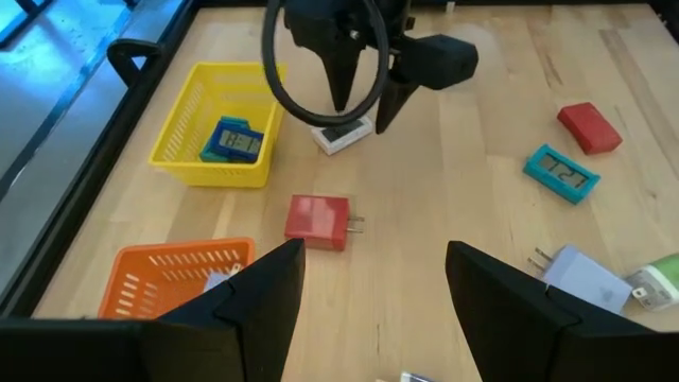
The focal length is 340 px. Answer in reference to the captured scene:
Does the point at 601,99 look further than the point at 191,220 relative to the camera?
Yes

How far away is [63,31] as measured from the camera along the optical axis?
2.11 meters

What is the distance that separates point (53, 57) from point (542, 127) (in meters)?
2.57

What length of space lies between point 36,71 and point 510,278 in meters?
2.62

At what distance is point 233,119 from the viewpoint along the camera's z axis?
0.40 metres

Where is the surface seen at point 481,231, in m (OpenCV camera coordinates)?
(0.134, 0.036, 0.331)

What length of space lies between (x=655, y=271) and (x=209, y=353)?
351mm

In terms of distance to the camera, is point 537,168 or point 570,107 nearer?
point 537,168

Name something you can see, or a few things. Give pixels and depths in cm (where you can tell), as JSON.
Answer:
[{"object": "blue clock", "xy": [234, 140], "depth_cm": 38.3}, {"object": "yellow mesh bin", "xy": [202, 178]}]

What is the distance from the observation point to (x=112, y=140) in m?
0.41

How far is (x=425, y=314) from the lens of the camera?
0.962 feet

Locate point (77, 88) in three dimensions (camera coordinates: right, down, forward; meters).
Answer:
(-1.411, -0.565, 1.810)

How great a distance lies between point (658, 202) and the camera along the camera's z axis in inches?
13.31

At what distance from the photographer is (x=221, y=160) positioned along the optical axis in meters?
0.38

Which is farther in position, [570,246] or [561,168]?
[561,168]

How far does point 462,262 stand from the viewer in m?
0.09

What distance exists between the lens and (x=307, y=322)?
29.6cm

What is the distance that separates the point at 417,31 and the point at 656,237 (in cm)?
38.9
